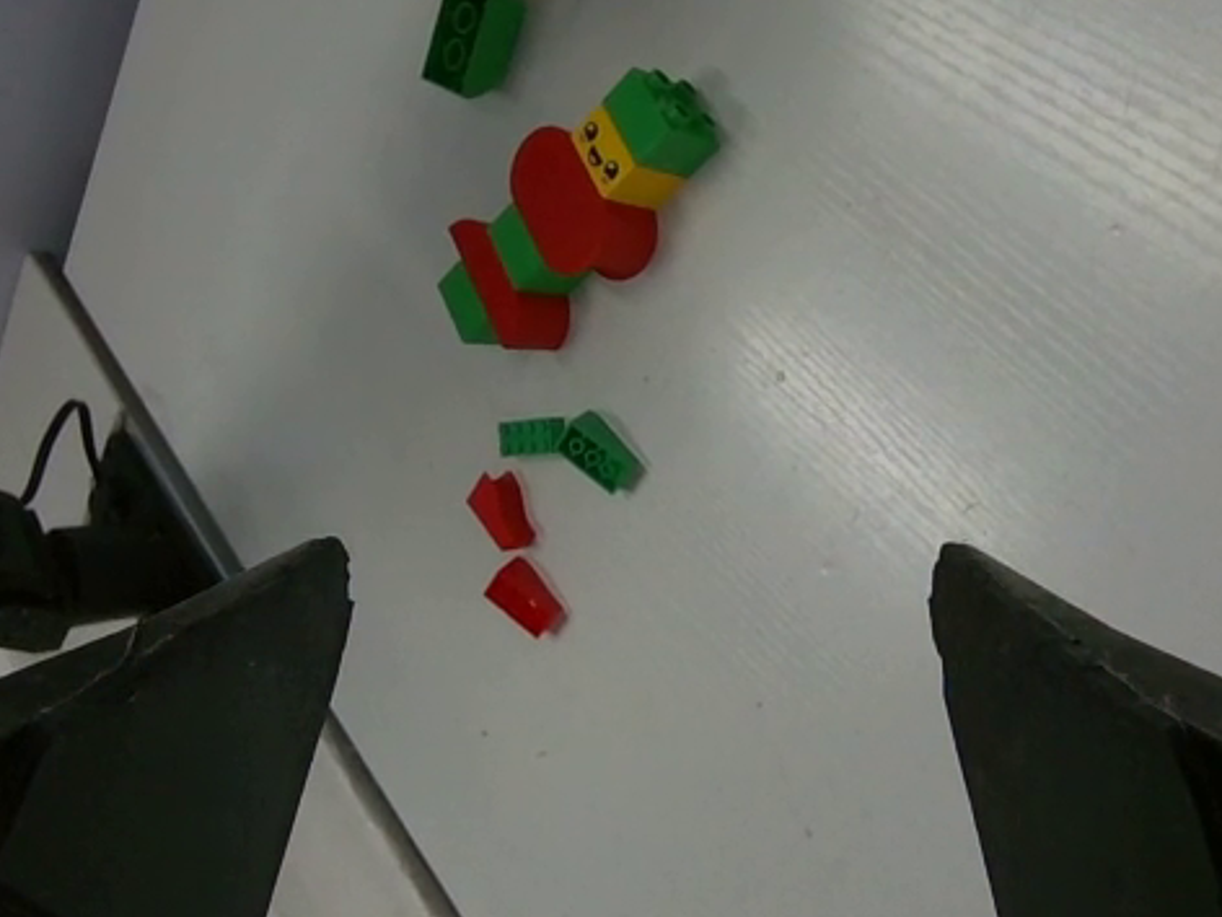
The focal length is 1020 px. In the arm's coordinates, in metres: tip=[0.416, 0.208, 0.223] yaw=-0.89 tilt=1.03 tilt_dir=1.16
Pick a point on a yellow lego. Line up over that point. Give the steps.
Yellow lego: pixel (620, 177)
Spot straight below the gripper: (1072, 490)
Gap right in the picture ≈ -0.154 m
Gap up in the picture ≈ 0.113 m
Picture right, in the arm's axes = (cos(yaw), sin(yaw)) = (cos(-0.89), sin(-0.89)) = (0.629, -0.777)
Picture up, in the arm's axes = (-sin(yaw), cos(yaw)) = (0.777, 0.629)
Move = gap right × picture right + gap up × picture up = -0.154 × (0.629, -0.777) + 0.113 × (0.777, 0.629) = (-0.009, 0.191) m
Goal = tip + move = (0.416, 0.208) + (-0.009, 0.191) = (0.407, 0.399) m
Length of the move = √((-0.009)² + 0.191²) = 0.191 m
Lined up already (within 0.02 m)? 0.191 ≥ 0.02, so no
